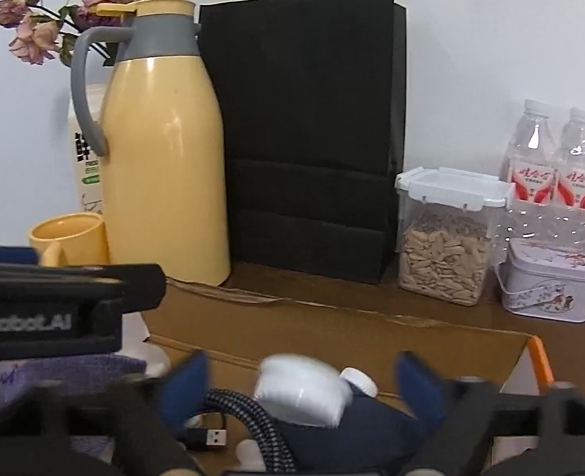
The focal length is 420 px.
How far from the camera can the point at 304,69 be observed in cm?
44.1

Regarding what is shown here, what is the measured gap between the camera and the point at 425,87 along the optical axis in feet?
1.62

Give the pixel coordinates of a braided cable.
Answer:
[248,418]

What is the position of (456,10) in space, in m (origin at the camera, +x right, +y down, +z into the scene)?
(0.203, -0.291, 0.443)

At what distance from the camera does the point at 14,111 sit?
80.8cm

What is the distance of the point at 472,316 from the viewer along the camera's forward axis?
1.328 ft

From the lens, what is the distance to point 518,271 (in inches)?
15.51

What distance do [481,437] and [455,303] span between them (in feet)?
1.29

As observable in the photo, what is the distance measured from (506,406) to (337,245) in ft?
1.33

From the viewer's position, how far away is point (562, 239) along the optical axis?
43.1 centimetres

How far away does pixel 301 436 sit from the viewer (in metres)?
0.17

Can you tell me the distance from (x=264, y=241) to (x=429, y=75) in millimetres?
301

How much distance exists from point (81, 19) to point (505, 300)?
0.60 meters

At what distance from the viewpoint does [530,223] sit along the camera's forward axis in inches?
17.46

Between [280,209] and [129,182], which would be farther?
[280,209]

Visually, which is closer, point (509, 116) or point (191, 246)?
point (191, 246)

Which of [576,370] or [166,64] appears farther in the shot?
[166,64]

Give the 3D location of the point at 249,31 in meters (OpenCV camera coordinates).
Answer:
(-0.053, -0.248, 0.458)
